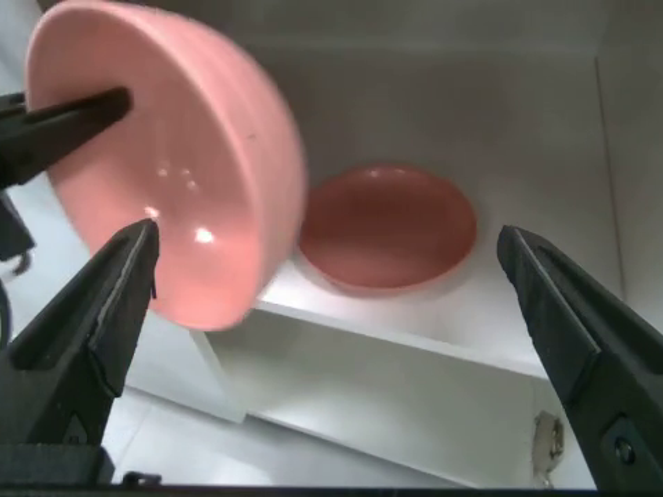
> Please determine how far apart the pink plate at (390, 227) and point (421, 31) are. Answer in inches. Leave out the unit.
15.8
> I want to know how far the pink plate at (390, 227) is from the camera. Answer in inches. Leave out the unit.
17.8
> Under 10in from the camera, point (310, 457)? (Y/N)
N
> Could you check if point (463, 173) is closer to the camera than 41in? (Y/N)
Y
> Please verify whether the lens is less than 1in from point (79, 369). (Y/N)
N
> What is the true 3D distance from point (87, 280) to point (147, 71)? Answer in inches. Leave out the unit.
6.2
